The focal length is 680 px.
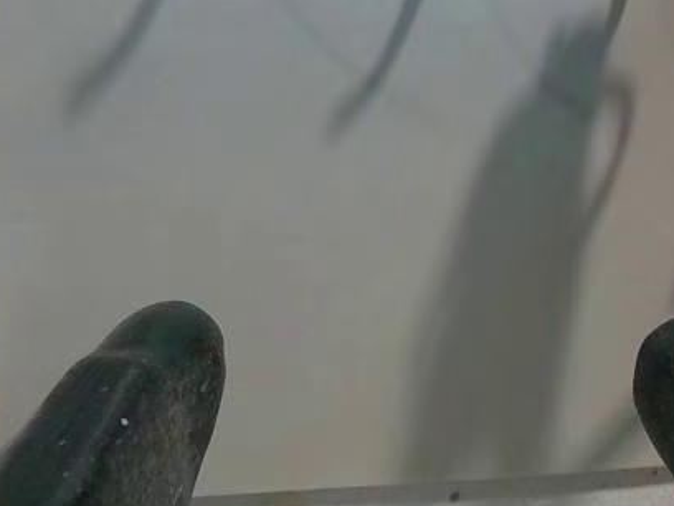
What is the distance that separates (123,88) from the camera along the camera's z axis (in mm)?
169

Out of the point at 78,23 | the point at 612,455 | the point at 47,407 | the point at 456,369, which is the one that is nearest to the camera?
the point at 47,407

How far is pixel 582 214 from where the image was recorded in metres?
0.204

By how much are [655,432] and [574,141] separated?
12.2cm

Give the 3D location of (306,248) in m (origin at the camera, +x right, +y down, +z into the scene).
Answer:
(-0.008, -0.001, 0.188)

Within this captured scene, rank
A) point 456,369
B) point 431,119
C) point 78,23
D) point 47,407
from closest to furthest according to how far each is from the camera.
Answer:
point 47,407
point 78,23
point 431,119
point 456,369

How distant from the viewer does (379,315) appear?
0.652ft

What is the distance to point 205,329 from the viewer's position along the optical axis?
9.4cm

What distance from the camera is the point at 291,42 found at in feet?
0.569

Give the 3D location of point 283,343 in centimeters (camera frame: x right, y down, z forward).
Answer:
(-1.5, 2.6, 19.5)

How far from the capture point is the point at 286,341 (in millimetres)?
195

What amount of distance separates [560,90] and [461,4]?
0.039m

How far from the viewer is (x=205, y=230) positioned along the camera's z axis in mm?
181

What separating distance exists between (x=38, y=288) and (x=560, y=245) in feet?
0.491

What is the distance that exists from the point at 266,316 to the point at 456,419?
0.074 metres

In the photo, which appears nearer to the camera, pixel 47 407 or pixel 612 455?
pixel 47 407

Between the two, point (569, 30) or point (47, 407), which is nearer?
point (47, 407)

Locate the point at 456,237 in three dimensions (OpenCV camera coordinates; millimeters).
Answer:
(35, -5, 197)

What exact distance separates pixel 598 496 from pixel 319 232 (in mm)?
152

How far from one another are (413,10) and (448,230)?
61 millimetres

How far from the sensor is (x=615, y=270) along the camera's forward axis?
0.212 m

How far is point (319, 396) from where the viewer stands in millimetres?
202
